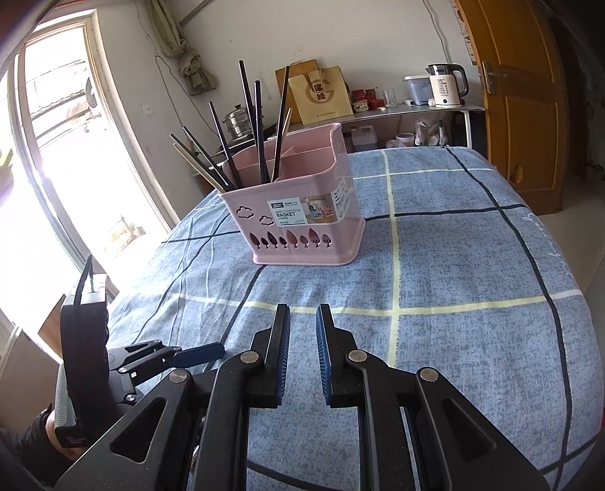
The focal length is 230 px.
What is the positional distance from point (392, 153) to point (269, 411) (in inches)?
20.71

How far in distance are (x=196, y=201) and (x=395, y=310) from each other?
159.4 centimetres

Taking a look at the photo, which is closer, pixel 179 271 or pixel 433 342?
pixel 433 342

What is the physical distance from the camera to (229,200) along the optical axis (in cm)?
26.0

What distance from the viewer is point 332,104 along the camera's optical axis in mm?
1131

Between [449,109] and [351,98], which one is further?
[351,98]

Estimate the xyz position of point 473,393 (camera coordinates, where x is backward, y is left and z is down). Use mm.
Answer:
(-106, -121, 98)

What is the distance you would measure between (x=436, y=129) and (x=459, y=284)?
141.7 cm

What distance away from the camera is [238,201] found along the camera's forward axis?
256 mm

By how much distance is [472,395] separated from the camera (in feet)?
0.35

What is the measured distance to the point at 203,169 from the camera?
234 millimetres

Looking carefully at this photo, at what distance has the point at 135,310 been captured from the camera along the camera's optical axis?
1.063 ft

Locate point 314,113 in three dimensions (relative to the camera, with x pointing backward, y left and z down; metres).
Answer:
(-1.189, -0.082, -0.821)

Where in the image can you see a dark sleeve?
(30,438)

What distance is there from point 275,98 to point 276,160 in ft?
5.08

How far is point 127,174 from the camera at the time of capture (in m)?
1.17

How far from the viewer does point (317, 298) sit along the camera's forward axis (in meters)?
0.23

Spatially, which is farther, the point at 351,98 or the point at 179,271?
the point at 351,98
